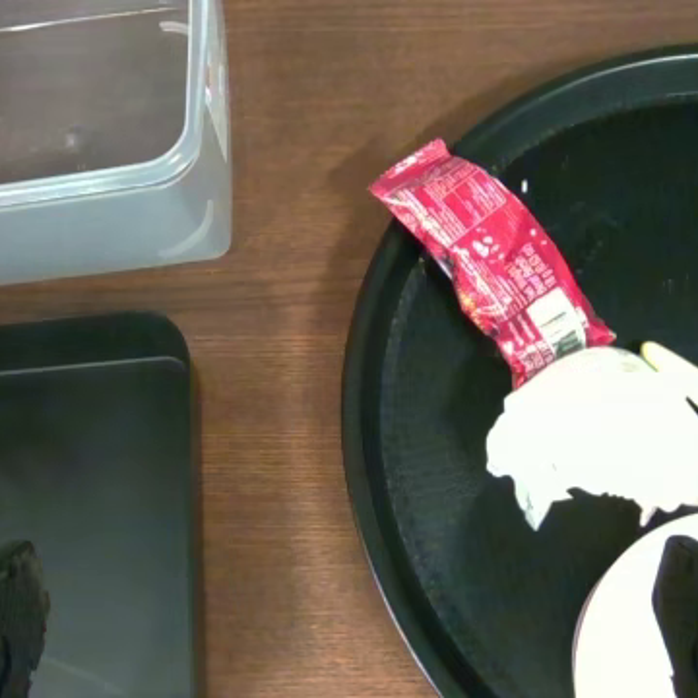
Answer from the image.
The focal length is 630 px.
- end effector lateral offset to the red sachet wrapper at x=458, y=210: 4.5 centimeters right
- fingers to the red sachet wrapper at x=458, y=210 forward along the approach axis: 20.4 centimeters
